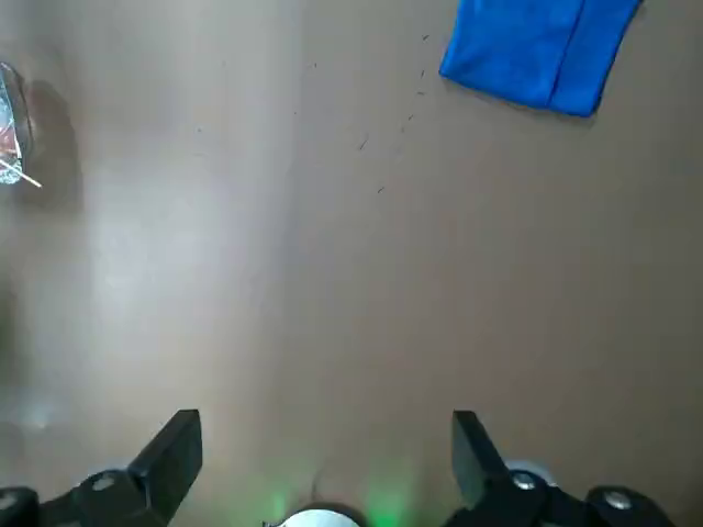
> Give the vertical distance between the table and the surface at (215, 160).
0 mm
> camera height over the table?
508 mm
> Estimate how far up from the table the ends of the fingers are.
378 mm
